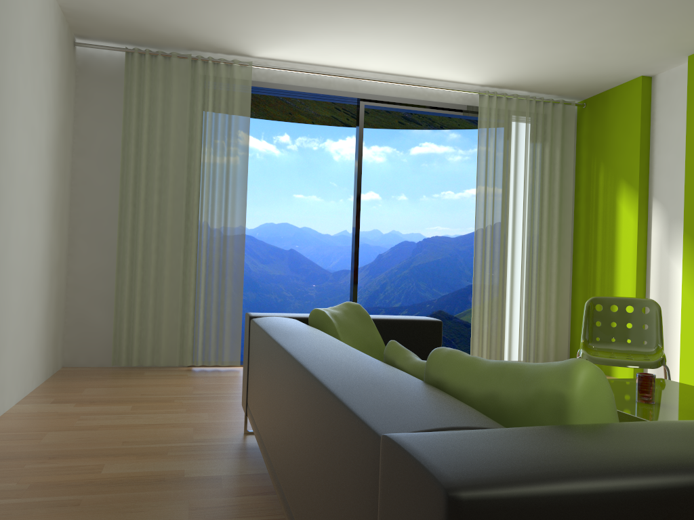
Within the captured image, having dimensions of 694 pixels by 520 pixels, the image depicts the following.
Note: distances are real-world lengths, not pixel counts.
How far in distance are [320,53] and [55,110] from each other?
2.07m

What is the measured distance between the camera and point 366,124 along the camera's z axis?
1182cm

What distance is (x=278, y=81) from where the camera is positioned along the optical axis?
528 cm

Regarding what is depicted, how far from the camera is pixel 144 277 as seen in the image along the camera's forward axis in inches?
193

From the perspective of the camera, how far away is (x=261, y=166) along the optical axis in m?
11.4

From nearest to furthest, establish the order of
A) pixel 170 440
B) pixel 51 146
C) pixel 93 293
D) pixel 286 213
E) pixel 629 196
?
pixel 170 440
pixel 51 146
pixel 93 293
pixel 629 196
pixel 286 213

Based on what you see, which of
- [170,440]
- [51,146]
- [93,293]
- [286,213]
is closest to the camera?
[170,440]

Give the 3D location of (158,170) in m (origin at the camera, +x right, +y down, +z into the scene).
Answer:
(-1.54, -0.73, 4.90)

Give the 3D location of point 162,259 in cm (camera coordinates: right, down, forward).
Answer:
(-151, 0, 490)

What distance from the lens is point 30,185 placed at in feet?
12.0

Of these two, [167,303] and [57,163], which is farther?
[167,303]

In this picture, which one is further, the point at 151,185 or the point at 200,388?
the point at 151,185

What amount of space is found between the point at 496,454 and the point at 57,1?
4479 mm

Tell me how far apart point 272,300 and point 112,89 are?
6.89 metres

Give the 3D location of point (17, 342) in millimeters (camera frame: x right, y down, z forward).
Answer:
(-1932, 487, 3522)

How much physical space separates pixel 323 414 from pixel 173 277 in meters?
3.91

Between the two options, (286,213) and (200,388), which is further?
(286,213)

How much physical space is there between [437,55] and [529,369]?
4225 mm

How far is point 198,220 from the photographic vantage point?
5002 millimetres

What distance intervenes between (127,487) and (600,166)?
196 inches

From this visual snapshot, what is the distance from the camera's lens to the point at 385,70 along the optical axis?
5295mm

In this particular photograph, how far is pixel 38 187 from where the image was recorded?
12.6 feet

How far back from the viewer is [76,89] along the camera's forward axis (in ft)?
16.0
